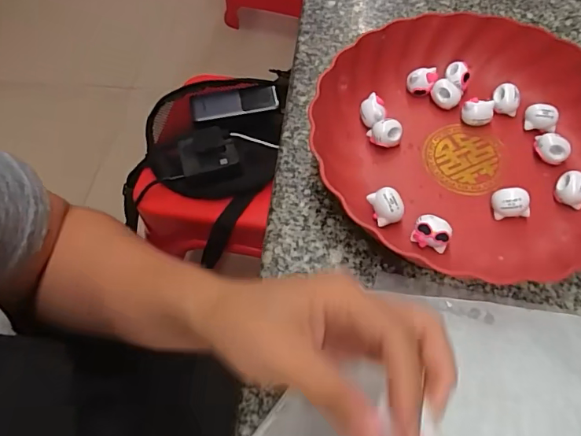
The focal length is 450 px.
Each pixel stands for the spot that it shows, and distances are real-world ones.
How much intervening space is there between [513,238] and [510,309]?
0.06m

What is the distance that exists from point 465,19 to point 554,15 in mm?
145

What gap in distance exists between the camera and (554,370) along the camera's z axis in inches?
10.52

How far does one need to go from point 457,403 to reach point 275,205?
18.2 cm

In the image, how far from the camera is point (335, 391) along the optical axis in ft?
0.62

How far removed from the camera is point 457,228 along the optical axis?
320 millimetres

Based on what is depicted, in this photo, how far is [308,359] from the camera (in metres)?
0.20

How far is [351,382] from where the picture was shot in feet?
0.61

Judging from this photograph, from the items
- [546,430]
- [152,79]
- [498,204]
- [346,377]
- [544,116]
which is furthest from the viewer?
[152,79]

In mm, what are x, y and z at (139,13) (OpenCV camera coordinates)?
(-689, -942, 2125)

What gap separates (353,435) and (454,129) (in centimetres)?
27.2

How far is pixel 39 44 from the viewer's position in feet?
7.27

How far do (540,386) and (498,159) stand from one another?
0.565 feet

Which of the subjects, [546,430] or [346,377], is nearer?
[346,377]

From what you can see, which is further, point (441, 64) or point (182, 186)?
point (182, 186)

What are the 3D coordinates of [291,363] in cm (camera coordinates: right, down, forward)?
(0.1, 6.1, 19.8)

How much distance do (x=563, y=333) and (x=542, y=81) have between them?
0.22 m

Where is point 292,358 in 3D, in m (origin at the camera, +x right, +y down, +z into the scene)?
(0.002, 0.059, 0.197)

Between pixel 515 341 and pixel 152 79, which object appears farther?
pixel 152 79

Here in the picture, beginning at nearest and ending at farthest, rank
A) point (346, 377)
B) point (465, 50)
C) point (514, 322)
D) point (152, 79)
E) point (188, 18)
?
point (346, 377)
point (514, 322)
point (465, 50)
point (188, 18)
point (152, 79)

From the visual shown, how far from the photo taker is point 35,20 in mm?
2175

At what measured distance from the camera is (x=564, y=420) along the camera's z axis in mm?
257

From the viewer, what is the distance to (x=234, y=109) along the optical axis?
68.8 centimetres
